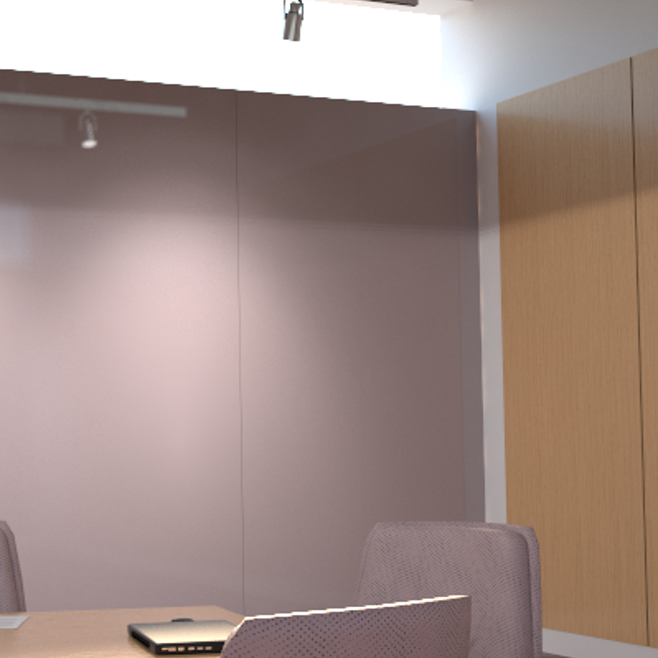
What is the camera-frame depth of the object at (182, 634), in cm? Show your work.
Opposite edges: (128, 629), (236, 625)
Actual size across the view: about 23.2 cm
Apparent size = sqrt((236 - 128)^2 + (629 - 625)^2) = 108 px
Focal length: about 1460 px
Distance = focal length * actual size / apparent size = 1460 * 23.2 / 108 = 313.6 cm
